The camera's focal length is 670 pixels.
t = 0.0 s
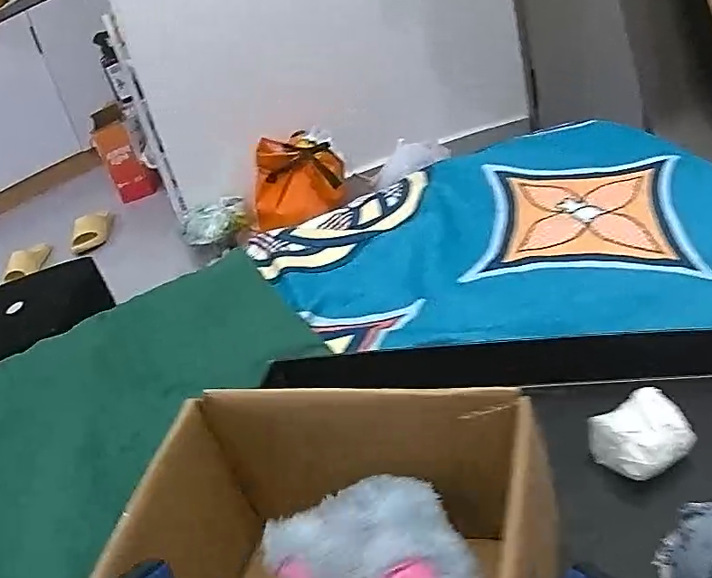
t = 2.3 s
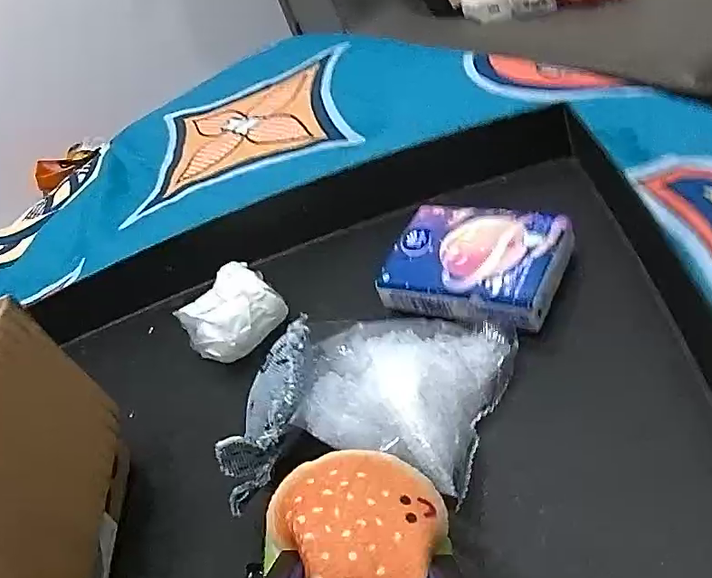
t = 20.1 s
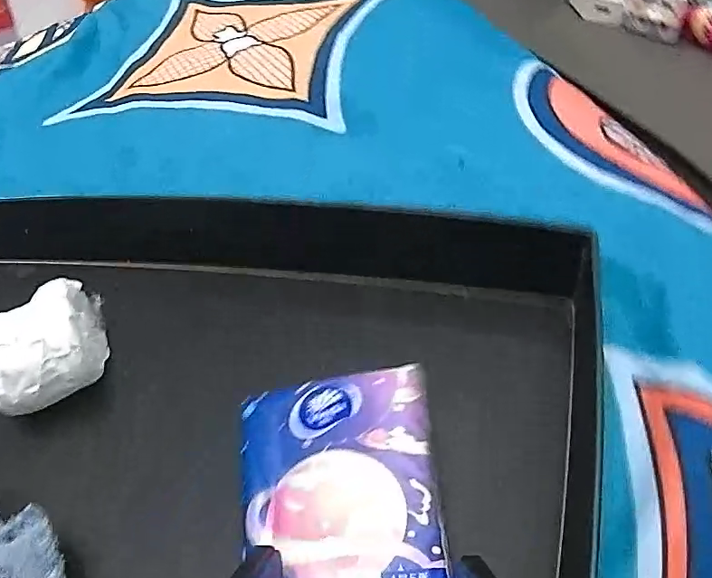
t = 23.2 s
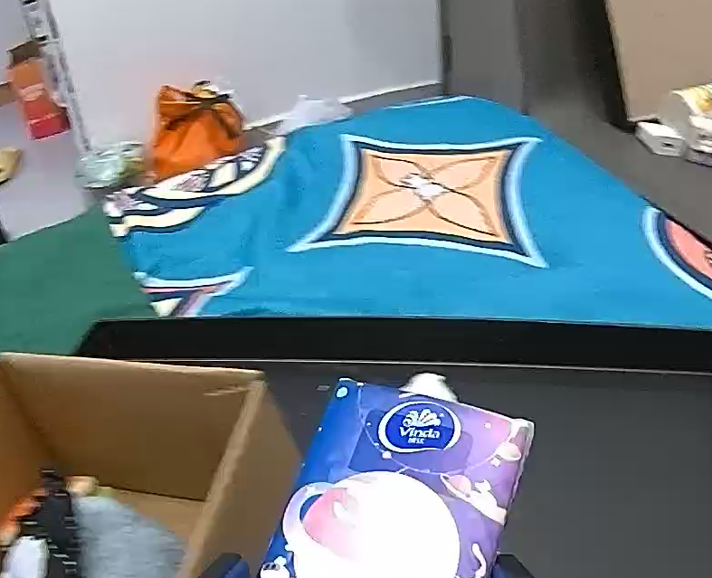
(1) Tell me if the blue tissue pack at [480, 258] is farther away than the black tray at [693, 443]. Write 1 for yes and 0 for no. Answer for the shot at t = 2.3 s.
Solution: 1
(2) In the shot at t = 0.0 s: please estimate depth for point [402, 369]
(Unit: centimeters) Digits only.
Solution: 41.1
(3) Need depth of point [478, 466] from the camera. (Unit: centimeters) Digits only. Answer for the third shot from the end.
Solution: 22.3
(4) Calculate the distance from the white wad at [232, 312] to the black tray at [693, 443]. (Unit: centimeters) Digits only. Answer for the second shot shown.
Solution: 19.6
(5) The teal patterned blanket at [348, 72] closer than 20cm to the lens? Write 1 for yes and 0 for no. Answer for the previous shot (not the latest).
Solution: 0
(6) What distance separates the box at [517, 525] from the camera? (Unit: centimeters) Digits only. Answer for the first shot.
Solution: 20.5
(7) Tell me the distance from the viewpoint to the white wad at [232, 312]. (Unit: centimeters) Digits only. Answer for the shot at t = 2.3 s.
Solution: 29.6
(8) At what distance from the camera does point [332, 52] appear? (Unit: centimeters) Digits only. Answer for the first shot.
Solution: 155.2
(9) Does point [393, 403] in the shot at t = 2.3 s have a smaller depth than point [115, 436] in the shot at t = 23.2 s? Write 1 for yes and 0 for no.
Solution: 1
